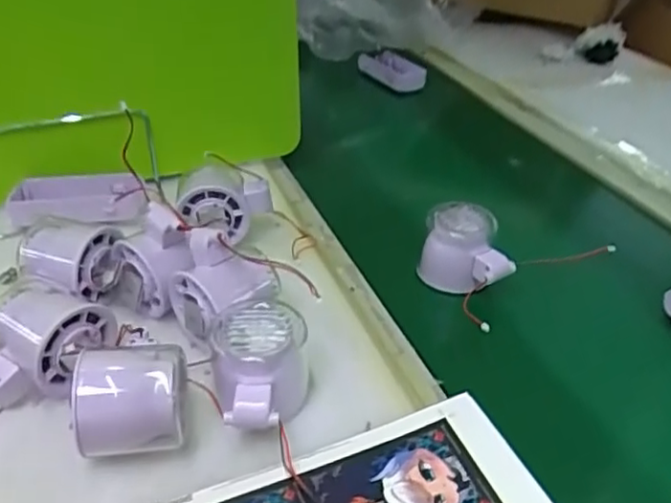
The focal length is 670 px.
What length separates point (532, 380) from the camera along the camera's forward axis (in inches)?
23.67

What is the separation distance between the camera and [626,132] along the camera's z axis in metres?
1.018

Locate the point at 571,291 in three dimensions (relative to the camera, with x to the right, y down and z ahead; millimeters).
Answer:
(190, 32, 536)

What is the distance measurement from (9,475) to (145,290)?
0.144 m

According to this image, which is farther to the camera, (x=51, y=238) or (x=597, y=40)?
(x=597, y=40)

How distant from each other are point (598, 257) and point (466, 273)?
103 millimetres

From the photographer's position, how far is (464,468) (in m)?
0.370

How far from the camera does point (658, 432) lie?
59.9cm

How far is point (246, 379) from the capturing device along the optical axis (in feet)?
1.242

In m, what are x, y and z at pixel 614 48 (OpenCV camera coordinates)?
(0.433, -0.316, 1.036)

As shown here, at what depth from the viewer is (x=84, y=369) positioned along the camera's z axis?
361 mm

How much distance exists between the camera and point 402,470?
368 millimetres

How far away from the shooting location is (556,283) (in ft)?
1.748

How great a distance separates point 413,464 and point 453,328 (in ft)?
0.712

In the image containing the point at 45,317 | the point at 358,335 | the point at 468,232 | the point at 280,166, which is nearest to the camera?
the point at 45,317

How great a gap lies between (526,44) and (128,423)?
88.6cm

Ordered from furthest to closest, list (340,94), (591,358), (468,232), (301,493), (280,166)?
(340,94) → (280,166) → (591,358) → (468,232) → (301,493)

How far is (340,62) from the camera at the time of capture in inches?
41.27

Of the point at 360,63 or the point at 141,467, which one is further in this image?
the point at 360,63

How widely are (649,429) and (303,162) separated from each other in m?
0.440

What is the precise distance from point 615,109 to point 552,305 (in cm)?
57.1

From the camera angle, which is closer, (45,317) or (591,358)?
(45,317)

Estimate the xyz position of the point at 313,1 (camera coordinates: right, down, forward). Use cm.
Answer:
(-3.3, -37.4, 99.6)
